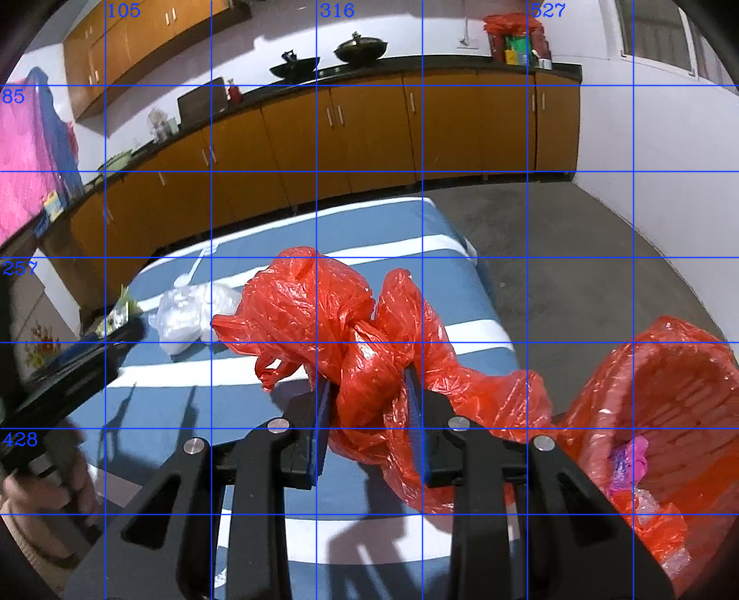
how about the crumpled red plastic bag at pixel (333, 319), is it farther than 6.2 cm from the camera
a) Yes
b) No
a) Yes
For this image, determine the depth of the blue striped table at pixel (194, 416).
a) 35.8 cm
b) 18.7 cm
b) 18.7 cm
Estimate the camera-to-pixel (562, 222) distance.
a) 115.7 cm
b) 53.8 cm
a) 115.7 cm
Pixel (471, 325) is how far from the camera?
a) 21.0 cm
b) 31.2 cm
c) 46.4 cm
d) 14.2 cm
a) 21.0 cm
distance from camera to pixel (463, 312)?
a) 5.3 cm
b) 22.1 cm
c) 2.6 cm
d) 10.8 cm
b) 22.1 cm
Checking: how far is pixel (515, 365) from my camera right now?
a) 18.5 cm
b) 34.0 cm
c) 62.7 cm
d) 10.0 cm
a) 18.5 cm
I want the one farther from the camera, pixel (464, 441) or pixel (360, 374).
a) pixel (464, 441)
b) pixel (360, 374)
b) pixel (360, 374)
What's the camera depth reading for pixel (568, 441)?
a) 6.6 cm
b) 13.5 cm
b) 13.5 cm
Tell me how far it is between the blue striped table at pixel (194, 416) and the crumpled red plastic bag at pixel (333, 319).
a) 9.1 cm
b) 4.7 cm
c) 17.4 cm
c) 17.4 cm
